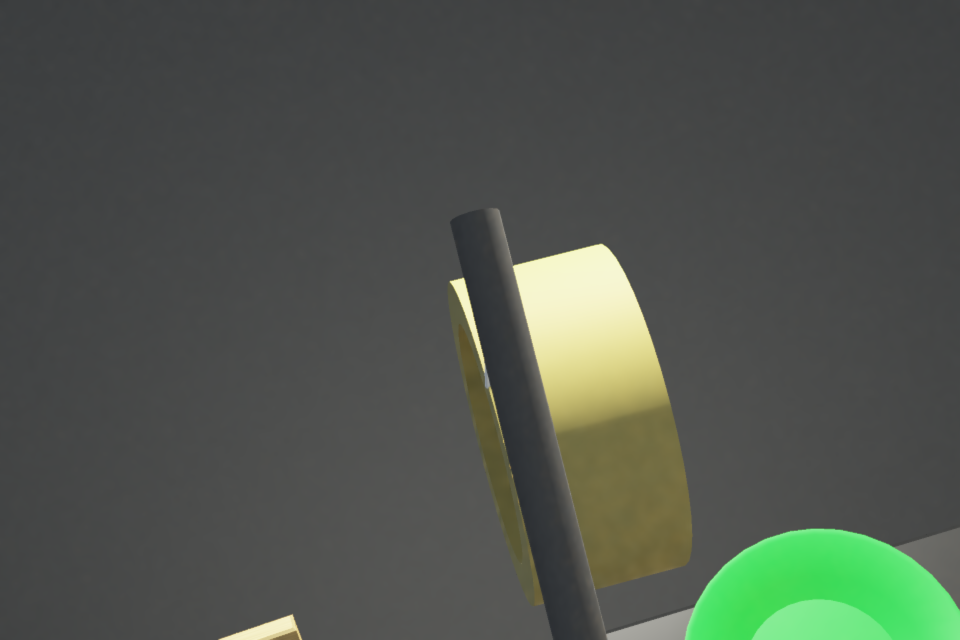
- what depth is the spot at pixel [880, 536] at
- 4.7ft
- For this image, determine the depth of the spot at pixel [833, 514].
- 4.8ft
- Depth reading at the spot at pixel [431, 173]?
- 5.3ft
